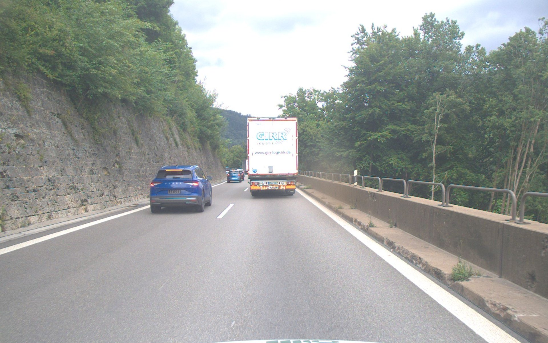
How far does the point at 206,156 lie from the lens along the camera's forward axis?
52.9 meters

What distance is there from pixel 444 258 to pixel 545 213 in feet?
163

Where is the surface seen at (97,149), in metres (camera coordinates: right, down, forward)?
(-7.15, -0.73, 18.24)

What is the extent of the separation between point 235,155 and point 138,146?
18.6 feet

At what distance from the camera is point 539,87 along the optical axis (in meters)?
44.7

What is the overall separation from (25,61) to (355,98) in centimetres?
4500

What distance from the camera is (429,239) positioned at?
8.94 m

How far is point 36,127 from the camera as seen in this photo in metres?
13.7

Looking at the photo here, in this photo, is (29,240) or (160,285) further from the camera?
(29,240)

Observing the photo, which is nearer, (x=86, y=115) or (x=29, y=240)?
(x=29, y=240)

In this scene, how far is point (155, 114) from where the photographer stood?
88.0ft

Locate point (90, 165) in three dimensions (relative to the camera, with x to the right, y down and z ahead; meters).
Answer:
(-7.02, -0.13, 17.17)

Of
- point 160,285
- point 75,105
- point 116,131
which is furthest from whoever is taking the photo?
point 116,131

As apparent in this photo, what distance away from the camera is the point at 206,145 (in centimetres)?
5385

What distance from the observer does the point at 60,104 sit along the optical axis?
15839 millimetres

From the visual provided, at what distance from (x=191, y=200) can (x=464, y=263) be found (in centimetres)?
993

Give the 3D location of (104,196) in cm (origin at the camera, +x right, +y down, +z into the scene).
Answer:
(-667, 101, 1772)

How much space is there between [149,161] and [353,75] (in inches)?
1414

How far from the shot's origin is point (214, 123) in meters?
51.7

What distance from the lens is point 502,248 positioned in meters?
6.21

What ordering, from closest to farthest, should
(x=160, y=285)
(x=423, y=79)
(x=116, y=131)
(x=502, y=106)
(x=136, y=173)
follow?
(x=160, y=285), (x=116, y=131), (x=136, y=173), (x=502, y=106), (x=423, y=79)

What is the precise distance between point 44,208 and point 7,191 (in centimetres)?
165
